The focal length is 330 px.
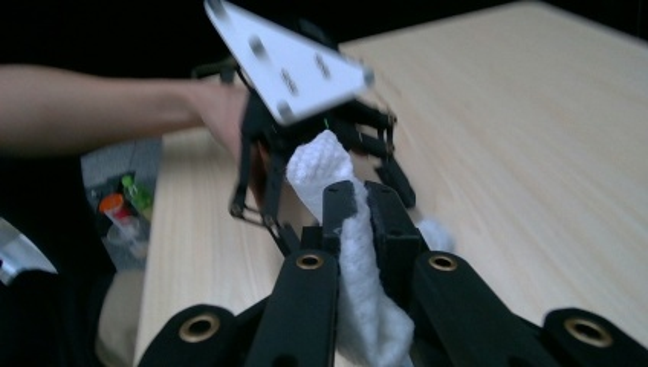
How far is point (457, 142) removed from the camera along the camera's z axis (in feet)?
1.068

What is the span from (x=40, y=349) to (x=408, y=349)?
36.9cm

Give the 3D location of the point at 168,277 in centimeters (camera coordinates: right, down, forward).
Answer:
(-12.1, 7.3, 25.8)

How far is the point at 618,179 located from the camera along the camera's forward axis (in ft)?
0.885

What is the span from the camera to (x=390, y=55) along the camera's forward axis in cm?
47.2

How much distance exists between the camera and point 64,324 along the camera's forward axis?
0.317 meters

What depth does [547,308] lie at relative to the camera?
20.7cm

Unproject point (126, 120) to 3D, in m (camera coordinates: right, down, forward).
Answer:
(-0.178, -0.057, 0.297)

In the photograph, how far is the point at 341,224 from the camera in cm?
8.5

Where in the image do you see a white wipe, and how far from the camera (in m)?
(359, 305), 0.072 m

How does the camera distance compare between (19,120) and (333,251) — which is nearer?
(333,251)

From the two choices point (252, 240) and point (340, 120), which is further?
point (252, 240)

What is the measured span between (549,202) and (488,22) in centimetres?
37.4

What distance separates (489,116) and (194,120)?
0.296 m

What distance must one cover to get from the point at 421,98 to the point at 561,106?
5.63 inches

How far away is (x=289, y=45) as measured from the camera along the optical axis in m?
0.180

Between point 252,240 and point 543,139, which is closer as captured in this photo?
point 252,240

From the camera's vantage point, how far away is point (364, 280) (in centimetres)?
7.5
